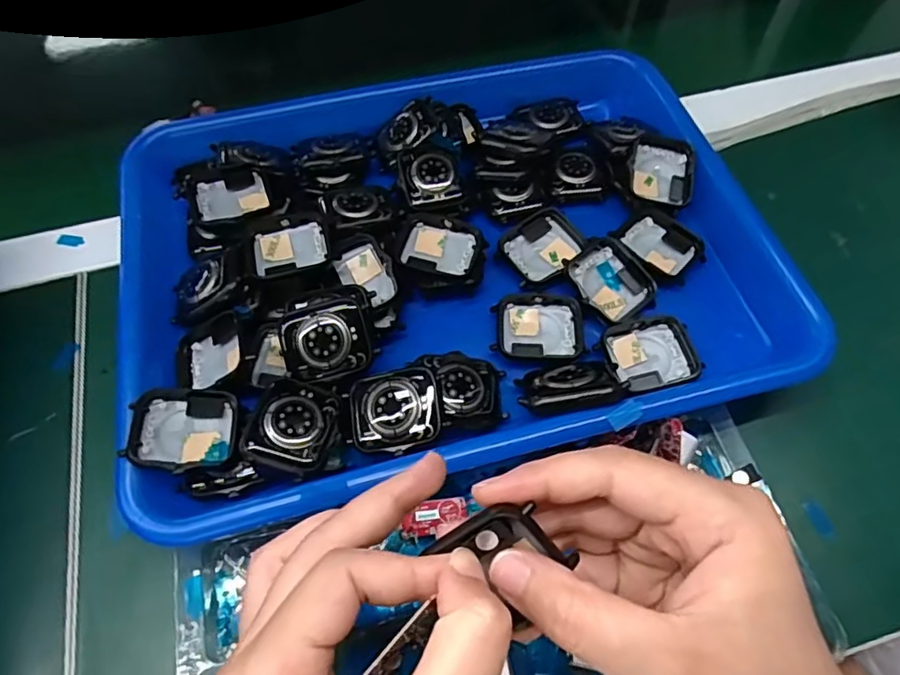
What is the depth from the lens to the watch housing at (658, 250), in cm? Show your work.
Edges: (633, 216), (688, 268)
Physical size across the line of sight ≈ 4.2 cm
Size in the image = √((688 − 633)² + (268 − 216)²) = 76 px
Focal length ≈ 590 px
Depth = focal length × physical size ÷ size in the image = 590 × 4.2 ÷ 76 = 32.6 cm
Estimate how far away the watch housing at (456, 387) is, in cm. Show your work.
Edges: (409, 365), (493, 366)
Physical size across the line of sight ≈ 3.9 cm
Size in the image = √((493 − 409)² + (366 − 365)²) = 84 px
Depth = focal length × physical size ÷ size in the image = 590 × 3.9 ÷ 84 = 27.4 cm
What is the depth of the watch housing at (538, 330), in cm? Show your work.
Edges: (496, 326), (582, 326)
Physical size across the line of sight ≈ 4.4 cm
Size in the image = 582 − 496 = 86 px
Depth = focal length × physical size ÷ size in the image = 590 × 4.4 ÷ 86 = 30.2 cm
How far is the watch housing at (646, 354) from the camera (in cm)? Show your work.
Edges: (610, 366), (691, 341)
Physical size across the line of sight ≈ 4.2 cm
Size in the image = √((691 − 610)² + (366 − 341)²) = 85 px
Depth = focal length × physical size ÷ size in the image = 590 × 4.2 ÷ 85 = 29.2 cm
